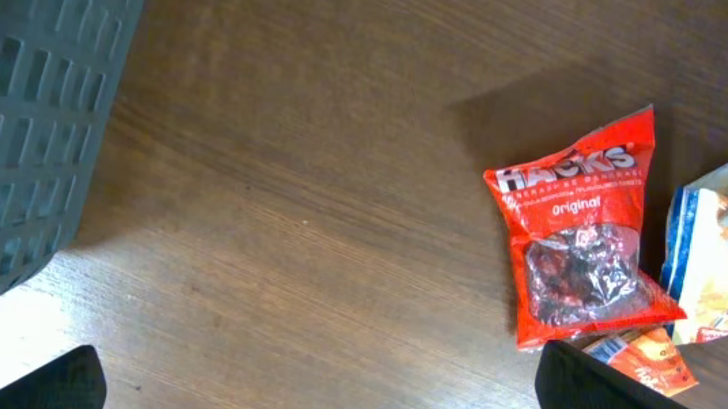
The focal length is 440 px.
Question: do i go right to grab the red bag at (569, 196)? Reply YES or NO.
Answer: YES

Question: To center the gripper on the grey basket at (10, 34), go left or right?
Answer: Left

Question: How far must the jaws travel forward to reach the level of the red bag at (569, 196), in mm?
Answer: About 203 millimeters

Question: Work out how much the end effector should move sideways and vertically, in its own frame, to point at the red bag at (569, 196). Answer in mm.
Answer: Right by 167 millimeters and down by 50 millimeters

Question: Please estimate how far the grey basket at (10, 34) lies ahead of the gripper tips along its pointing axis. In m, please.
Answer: About 0.140 meters

